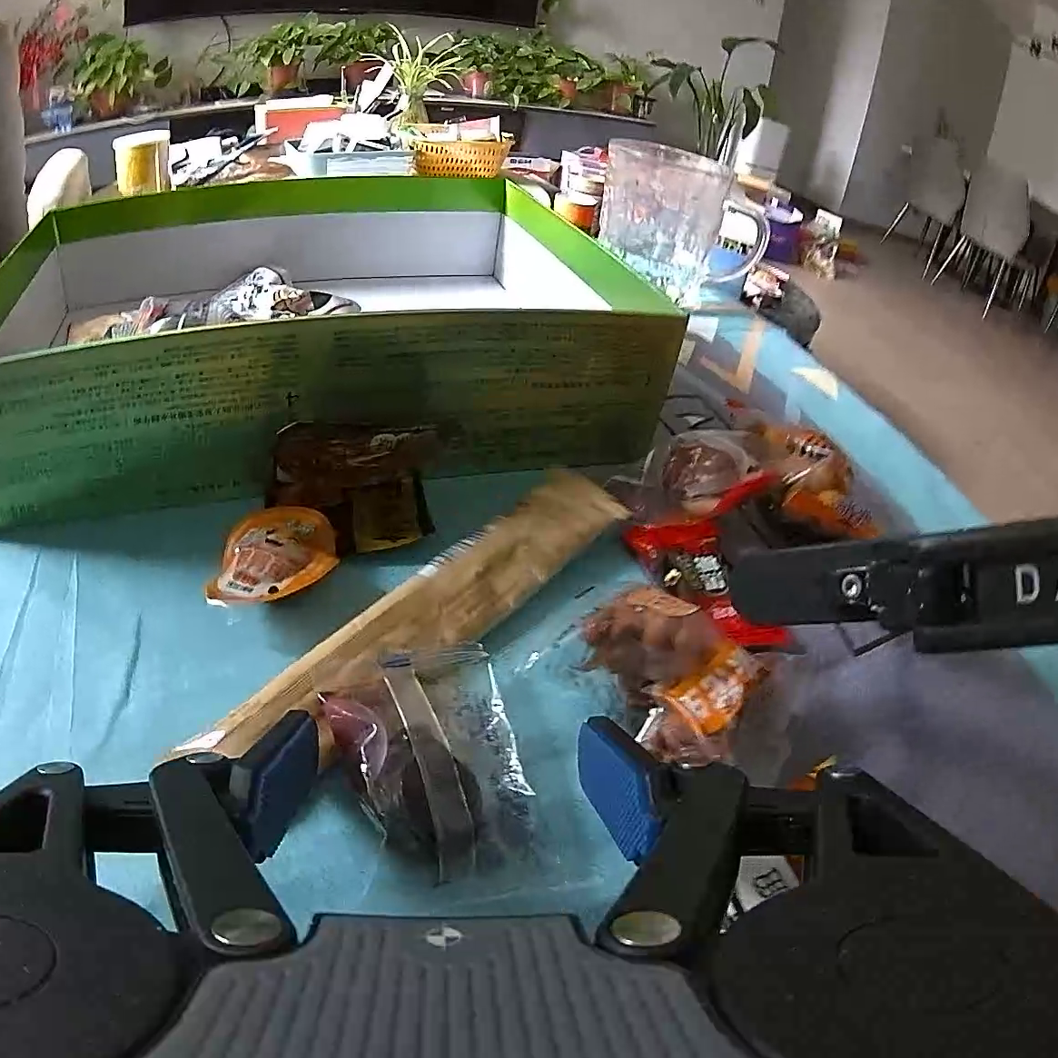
left or right: which way does the green box at [497, 328] go to reach the orange packet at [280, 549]? Answer: left
Does the orange packet have a width smaller than 7 cm? Reply YES or NO. Answer: YES
To get the orange packet to the green box at [497, 328], which way does it have to go in the frame: down or up? Answer: up
